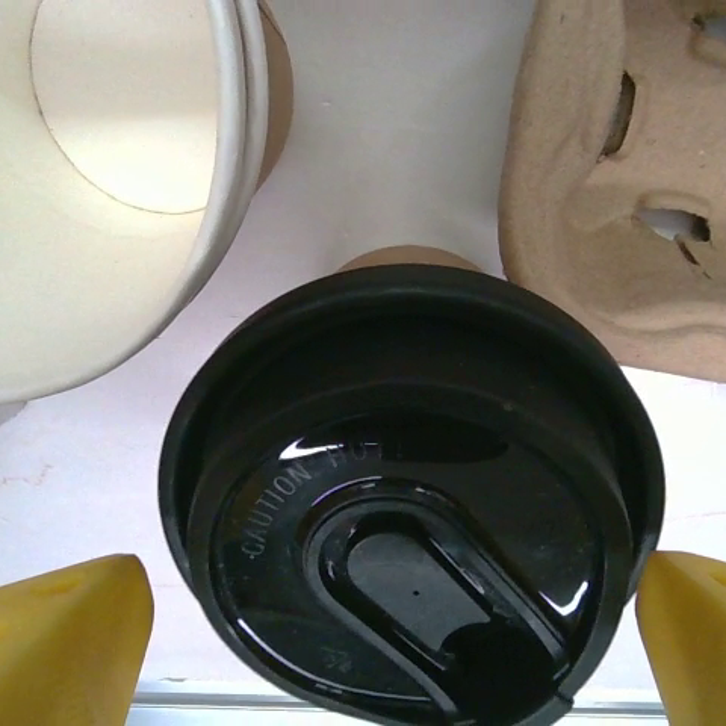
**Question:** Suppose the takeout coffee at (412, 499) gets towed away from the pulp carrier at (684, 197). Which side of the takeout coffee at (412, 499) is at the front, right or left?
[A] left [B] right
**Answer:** [A]

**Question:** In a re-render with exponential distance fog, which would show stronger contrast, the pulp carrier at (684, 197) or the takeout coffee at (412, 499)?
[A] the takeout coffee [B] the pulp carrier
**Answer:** [A]

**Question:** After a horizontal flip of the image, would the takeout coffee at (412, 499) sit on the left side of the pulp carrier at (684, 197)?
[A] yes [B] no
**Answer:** [B]

